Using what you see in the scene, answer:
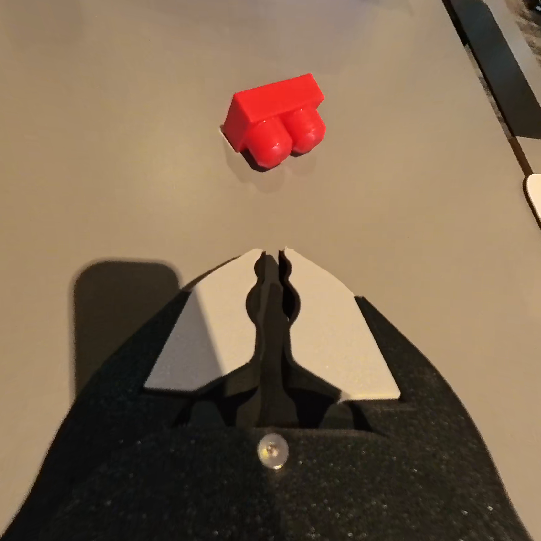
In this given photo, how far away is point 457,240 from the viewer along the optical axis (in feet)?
0.728

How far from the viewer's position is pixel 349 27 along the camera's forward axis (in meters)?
0.260

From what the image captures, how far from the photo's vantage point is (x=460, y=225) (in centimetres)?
22.9

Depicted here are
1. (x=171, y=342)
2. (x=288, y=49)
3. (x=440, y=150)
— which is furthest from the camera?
(x=440, y=150)

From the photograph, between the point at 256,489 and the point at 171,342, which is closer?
the point at 256,489

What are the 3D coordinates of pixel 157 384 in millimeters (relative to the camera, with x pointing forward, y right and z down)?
(64, -27, 28)

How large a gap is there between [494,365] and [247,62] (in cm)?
30.0

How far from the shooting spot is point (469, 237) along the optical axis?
22.9 centimetres

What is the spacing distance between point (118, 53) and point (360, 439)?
0.786 ft

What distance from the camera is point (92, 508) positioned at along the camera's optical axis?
0.138 ft

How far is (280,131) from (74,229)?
126 millimetres

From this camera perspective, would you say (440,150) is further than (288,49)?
Yes

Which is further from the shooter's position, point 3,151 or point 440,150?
point 440,150

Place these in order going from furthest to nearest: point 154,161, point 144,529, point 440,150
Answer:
point 440,150
point 154,161
point 144,529

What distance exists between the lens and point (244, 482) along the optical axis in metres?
0.045

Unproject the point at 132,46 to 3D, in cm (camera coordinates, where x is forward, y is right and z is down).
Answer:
(17.4, -9.2, -15.1)

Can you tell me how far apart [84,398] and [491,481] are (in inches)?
3.37

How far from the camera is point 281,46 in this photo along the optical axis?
22.0cm

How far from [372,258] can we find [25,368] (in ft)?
0.659

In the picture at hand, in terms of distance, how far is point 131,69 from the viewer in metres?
0.168

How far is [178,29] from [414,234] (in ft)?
0.776

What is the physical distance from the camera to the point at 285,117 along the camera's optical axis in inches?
6.62

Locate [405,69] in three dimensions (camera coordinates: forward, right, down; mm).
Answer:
(271, 143, -212)
